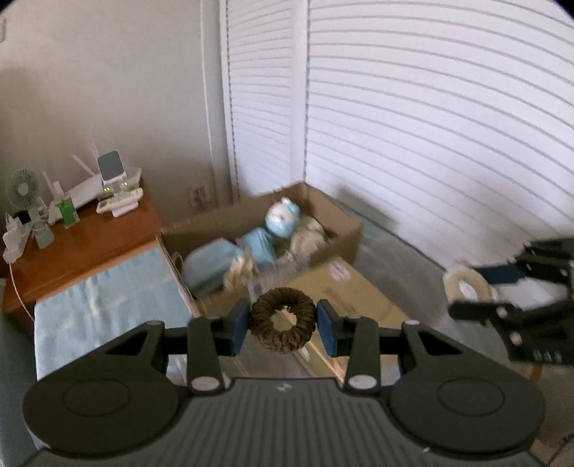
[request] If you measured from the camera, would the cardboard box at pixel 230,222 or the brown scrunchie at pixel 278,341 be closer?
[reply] brown scrunchie
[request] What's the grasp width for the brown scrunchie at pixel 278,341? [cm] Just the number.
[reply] 3.4
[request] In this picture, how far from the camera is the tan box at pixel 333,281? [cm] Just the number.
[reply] 26.2
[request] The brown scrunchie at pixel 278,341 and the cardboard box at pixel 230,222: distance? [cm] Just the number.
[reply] 25.8
